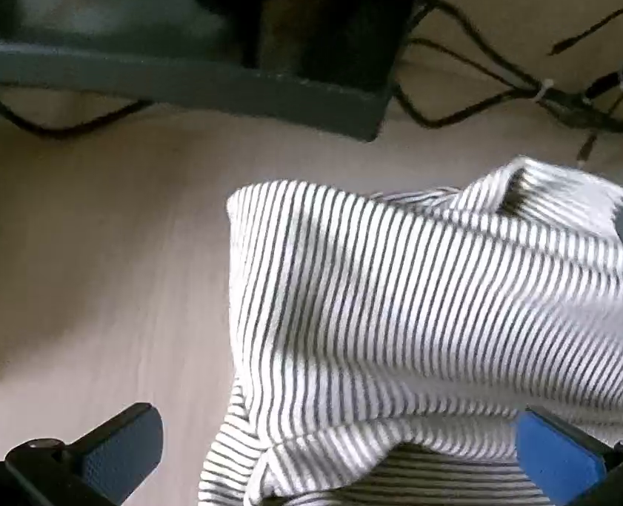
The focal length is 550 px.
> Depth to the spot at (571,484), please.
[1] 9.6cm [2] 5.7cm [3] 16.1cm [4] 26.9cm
1
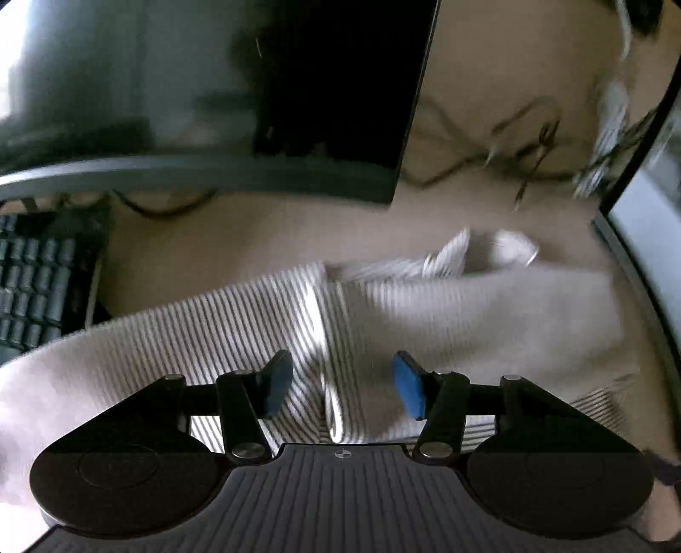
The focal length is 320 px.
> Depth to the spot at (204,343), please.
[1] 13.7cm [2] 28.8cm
1
